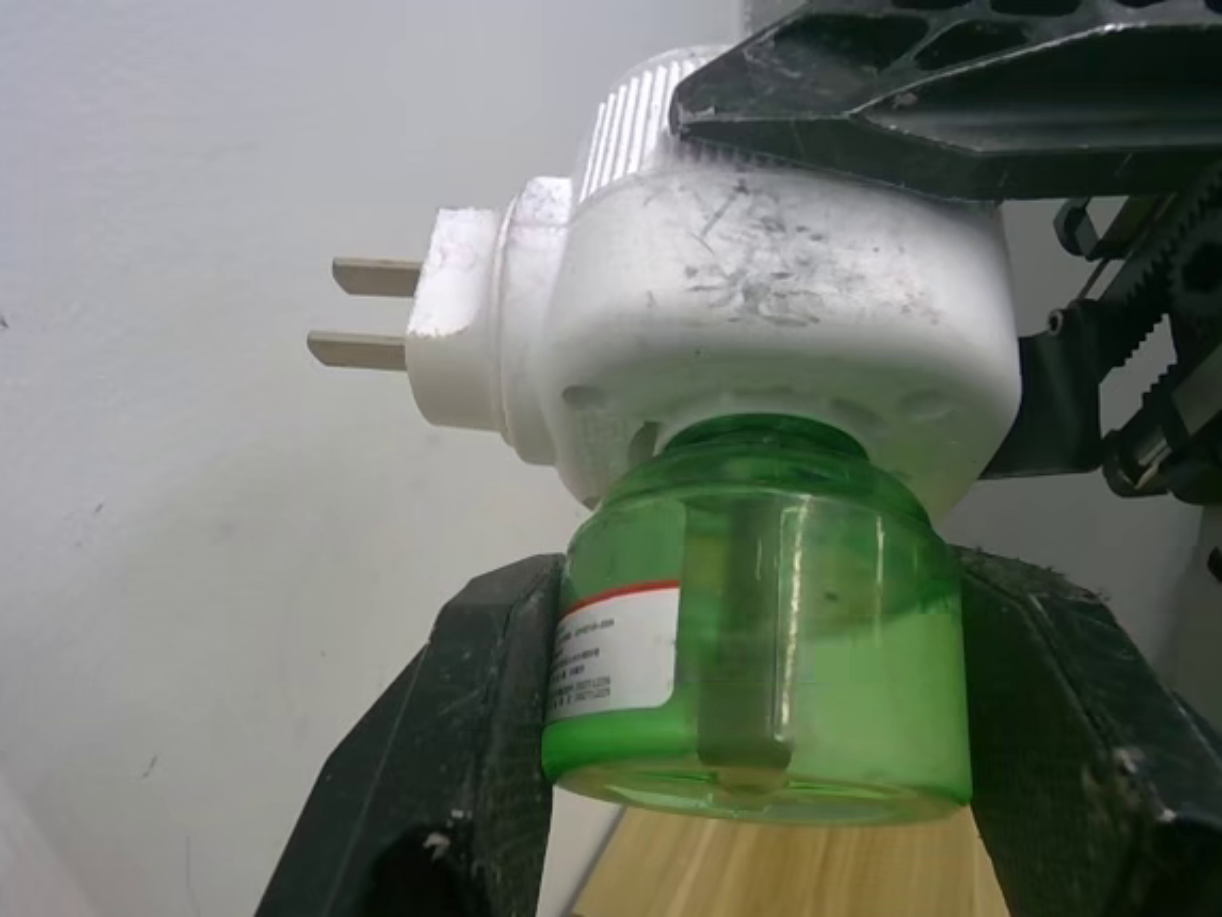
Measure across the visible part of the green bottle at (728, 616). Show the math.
Actual span ≈ 3.7 cm
Edge pixels: (559, 611), (960, 624)
Span in pixels = √((960 − 559)² + (624 − 611)²) = 401 px
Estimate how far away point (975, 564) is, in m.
0.081
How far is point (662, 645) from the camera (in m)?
0.071
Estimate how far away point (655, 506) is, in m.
0.075
